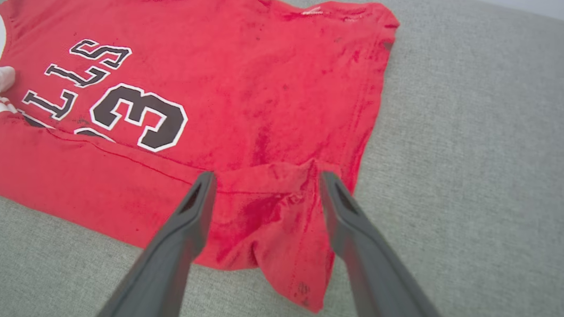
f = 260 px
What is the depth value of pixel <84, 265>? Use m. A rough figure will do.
0.17

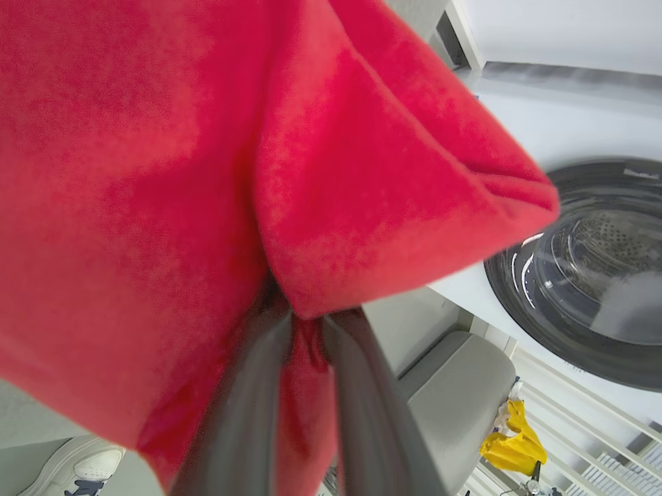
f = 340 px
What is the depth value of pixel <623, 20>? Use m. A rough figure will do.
0.55

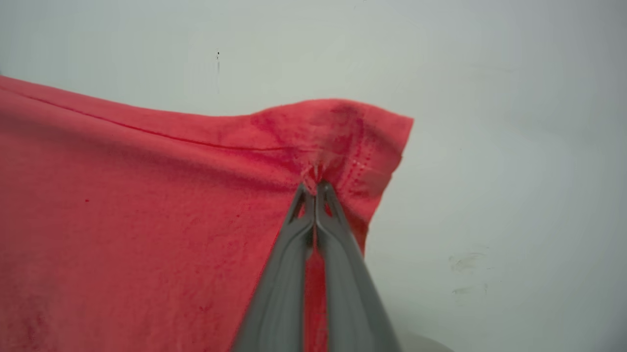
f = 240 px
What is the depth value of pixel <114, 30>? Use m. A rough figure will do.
0.55

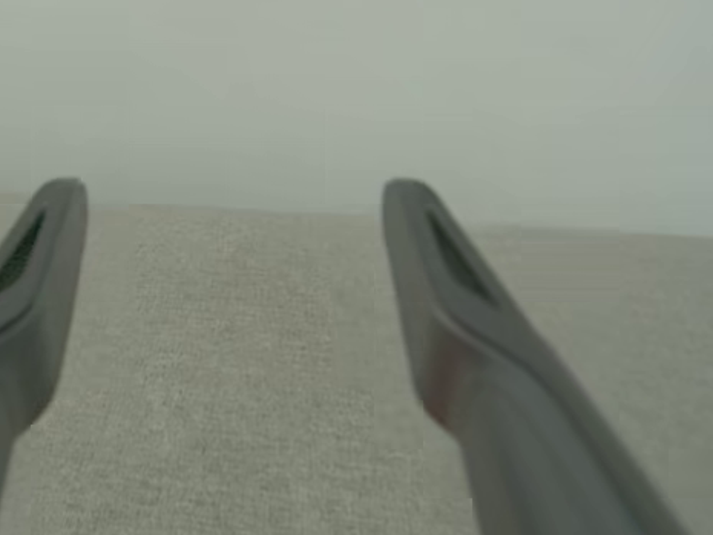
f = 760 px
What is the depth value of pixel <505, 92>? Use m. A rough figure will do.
0.61

